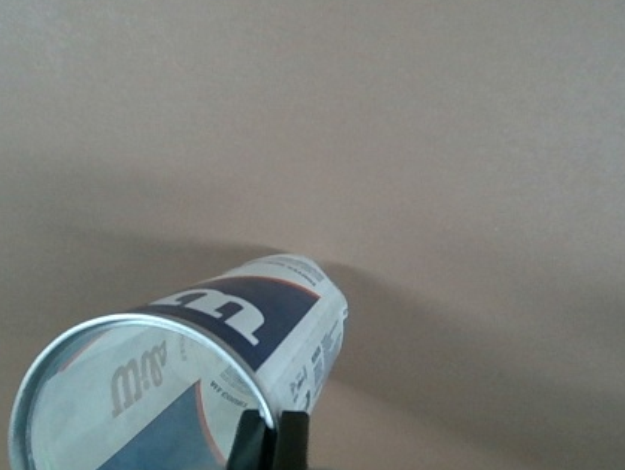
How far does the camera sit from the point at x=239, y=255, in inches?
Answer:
14.8 in
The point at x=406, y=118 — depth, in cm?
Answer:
35.6 cm
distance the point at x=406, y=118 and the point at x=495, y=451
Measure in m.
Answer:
0.224 m
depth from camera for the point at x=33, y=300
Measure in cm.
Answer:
39.6 cm
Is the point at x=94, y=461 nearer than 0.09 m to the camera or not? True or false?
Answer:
false
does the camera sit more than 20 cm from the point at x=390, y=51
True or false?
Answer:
true
